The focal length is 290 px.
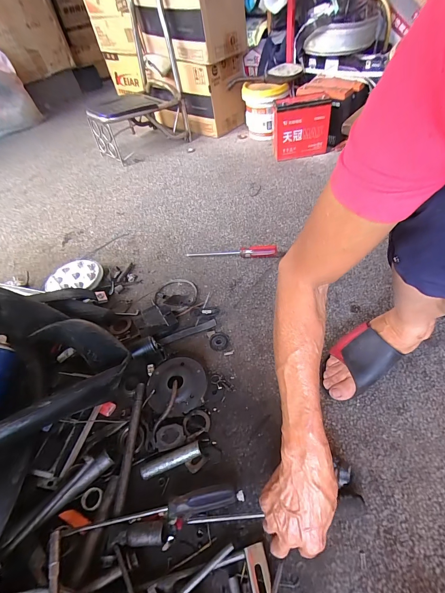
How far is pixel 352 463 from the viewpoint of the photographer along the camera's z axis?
40.1 cm

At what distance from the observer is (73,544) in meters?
0.388

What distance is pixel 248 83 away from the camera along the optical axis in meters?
1.099

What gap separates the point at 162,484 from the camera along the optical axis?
1.375 feet

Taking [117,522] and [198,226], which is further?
[198,226]

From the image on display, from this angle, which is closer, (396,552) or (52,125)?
(396,552)

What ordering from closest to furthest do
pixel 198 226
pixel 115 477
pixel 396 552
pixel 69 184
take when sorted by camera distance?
pixel 396 552 → pixel 115 477 → pixel 198 226 → pixel 69 184

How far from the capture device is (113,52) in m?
1.257

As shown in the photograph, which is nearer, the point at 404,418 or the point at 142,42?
the point at 404,418

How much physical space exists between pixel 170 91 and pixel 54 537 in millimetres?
1338

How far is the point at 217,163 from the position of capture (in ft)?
3.642

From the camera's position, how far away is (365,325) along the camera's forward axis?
46.8cm

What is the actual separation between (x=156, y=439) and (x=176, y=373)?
108 millimetres

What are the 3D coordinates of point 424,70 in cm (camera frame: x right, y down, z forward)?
(9.7, -10.8, 13.5)

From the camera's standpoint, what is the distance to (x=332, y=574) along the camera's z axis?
12.88 inches

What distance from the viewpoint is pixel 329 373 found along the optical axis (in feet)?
1.533

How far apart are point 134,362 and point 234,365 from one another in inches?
7.41

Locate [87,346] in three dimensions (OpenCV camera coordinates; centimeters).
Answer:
(-23.0, 8.9, 51.2)

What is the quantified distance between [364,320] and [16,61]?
5.986ft

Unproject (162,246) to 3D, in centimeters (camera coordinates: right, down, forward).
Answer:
(-15.9, -13.3, 80.9)

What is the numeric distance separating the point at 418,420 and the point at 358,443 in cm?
10.7

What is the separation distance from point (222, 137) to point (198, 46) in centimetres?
31.8

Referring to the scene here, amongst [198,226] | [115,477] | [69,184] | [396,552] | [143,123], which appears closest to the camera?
[396,552]
